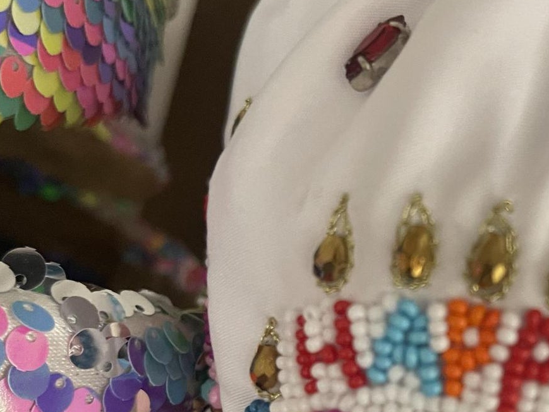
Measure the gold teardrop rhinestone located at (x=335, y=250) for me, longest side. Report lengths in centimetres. 1.3
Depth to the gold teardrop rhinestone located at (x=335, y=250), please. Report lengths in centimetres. 14.9
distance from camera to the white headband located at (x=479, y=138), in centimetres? 14.8
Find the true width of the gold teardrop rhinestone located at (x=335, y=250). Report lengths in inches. 0.2
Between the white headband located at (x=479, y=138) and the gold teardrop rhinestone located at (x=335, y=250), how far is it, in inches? 1.0
